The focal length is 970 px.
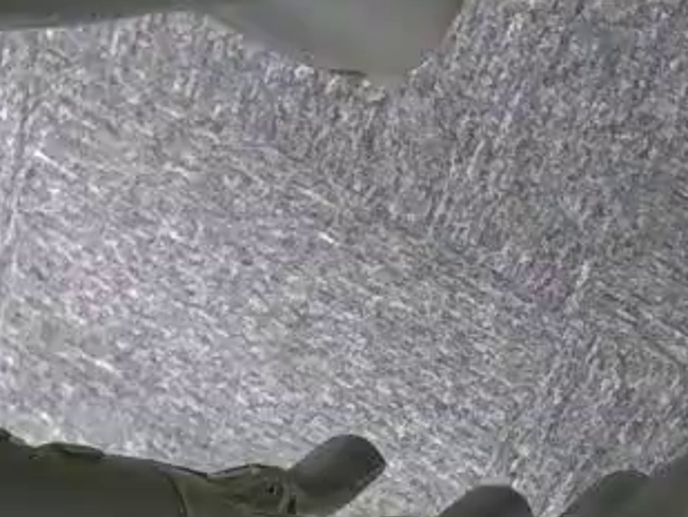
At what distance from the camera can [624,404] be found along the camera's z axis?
699 mm

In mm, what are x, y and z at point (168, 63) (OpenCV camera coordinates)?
(-131, -148, 782)

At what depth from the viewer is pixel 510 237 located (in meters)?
0.70

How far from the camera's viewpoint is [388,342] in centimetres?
78.0

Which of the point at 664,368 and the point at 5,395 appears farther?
the point at 5,395

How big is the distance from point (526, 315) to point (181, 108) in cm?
31.6

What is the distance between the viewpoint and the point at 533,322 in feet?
2.33

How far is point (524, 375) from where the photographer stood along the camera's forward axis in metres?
0.73

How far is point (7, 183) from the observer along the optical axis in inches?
35.81

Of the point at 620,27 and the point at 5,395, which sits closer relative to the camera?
the point at 620,27

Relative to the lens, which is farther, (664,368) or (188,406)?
(188,406)

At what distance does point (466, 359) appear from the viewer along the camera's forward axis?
0.75 meters

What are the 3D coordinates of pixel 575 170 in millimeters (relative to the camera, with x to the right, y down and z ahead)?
(160, -60, 655)

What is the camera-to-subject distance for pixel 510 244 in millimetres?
698

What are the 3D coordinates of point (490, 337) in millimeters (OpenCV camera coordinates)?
(114, 61, 733)

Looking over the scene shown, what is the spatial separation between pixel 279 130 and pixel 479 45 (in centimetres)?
17.7

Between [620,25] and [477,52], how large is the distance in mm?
99

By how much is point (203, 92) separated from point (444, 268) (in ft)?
0.75

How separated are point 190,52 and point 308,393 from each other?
0.960ft

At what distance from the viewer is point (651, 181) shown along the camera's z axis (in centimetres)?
63.2

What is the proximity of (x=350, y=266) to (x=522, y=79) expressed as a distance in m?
0.21
